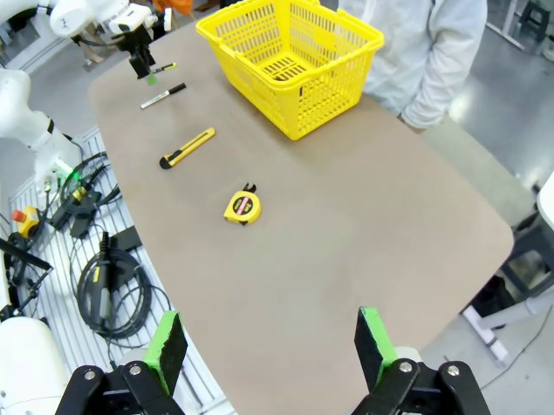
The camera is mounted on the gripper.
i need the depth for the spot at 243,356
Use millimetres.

501 millimetres.

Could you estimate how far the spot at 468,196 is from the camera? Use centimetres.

50.5 centimetres.

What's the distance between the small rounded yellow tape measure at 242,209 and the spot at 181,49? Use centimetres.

73.7 centimetres.

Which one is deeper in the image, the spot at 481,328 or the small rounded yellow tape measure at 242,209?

The spot at 481,328.

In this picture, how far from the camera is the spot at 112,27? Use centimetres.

54.7 centimetres.

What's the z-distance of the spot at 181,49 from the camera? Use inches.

39.3 inches.

